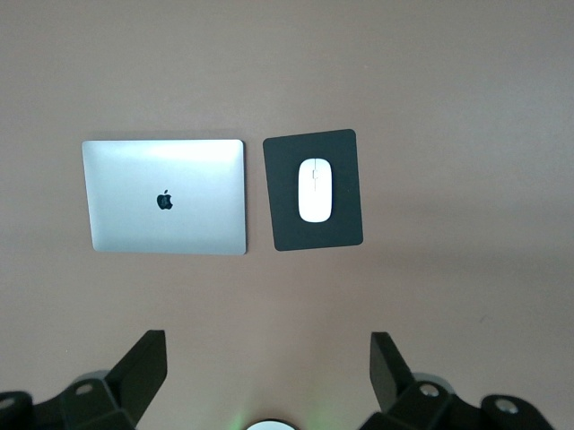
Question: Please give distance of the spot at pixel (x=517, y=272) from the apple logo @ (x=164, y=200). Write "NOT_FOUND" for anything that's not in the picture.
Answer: 25.9 inches.

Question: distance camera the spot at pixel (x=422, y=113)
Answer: 23.2 inches.

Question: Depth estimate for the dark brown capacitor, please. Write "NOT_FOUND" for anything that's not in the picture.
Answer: NOT_FOUND

